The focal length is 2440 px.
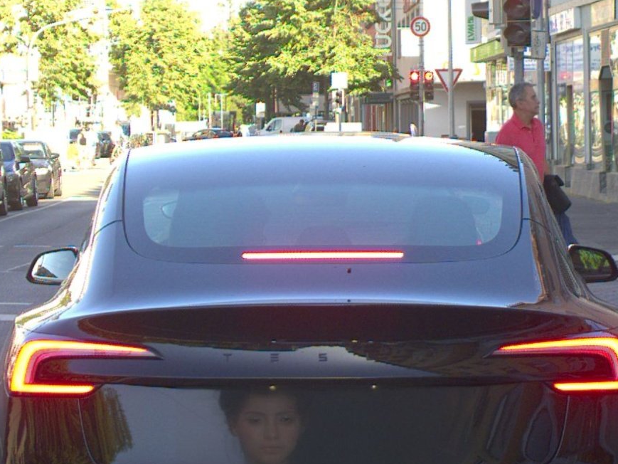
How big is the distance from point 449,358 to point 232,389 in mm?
520

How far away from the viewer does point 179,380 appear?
5.81m

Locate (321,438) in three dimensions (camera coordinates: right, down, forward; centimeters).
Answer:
(3, 48, 575)

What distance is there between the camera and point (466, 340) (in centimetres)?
572

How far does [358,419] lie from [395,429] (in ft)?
0.29

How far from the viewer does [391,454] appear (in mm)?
5783

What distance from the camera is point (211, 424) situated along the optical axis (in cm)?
570

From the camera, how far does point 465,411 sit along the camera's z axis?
571 centimetres

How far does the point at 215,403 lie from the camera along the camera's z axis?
18.8ft

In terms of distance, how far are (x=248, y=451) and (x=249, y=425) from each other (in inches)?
2.4

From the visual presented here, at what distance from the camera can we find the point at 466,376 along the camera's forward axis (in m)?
5.75

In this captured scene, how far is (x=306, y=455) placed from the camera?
225 inches

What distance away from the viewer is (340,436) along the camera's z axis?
5767 millimetres

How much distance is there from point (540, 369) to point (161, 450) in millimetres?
930

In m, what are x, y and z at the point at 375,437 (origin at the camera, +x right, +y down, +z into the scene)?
(0.16, 0.48, 5.78)

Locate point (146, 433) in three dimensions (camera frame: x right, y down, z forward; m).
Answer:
(-0.39, 0.48, 5.80)
